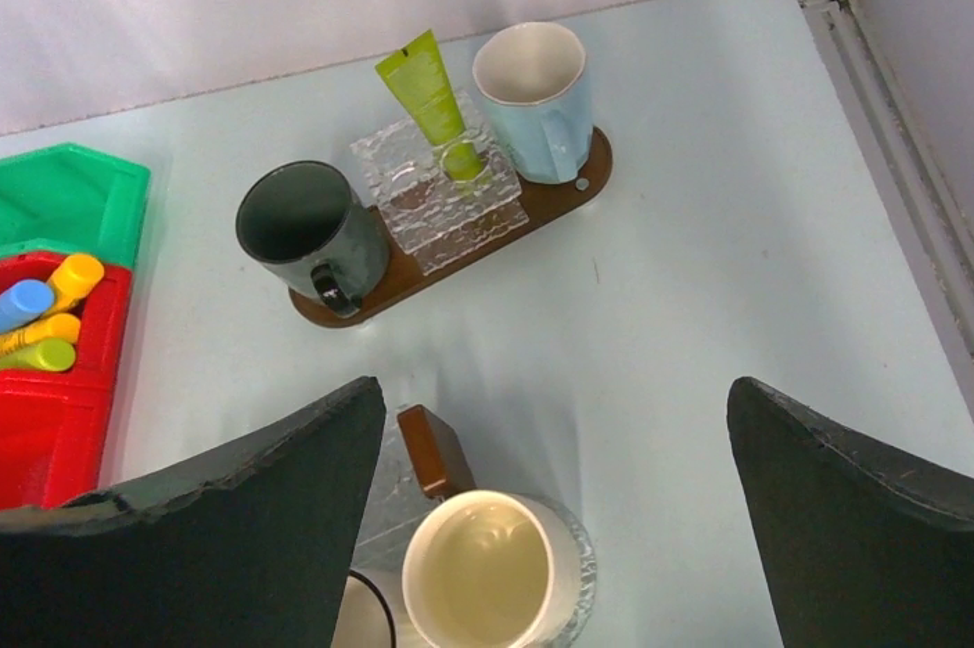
<question>How far ahead, along the approach direction, is the green tube seen at (413, 74) from the gripper fingers?</question>
<answer>0.303 m</answer>
<question>Moving forward 0.7 m along where it's aimed, does the hand stay short of the dark mug seen at (306, 229)? True or false?</question>
<answer>false</answer>
<question>Measure how far the pale blue mug seen at (531, 79) is from the gripper's fingertips.</question>
<answer>0.387 m</answer>
<question>need to line the fingers up with the dark mug seen at (306, 229), which way, left or right?</question>
<answer>left</answer>
<question>what sideways move puts the gripper in line with the green tube seen at (413, 74)?</question>
<answer>0.096 m to the left</answer>
